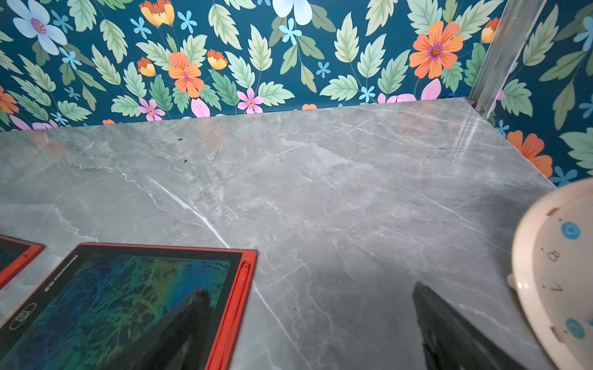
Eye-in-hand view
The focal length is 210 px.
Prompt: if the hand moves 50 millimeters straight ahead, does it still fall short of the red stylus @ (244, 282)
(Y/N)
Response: Y

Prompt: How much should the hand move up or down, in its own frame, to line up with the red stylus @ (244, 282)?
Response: It's 84 millimeters down.

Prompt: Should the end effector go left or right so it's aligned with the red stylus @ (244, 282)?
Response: From what I can see, left.

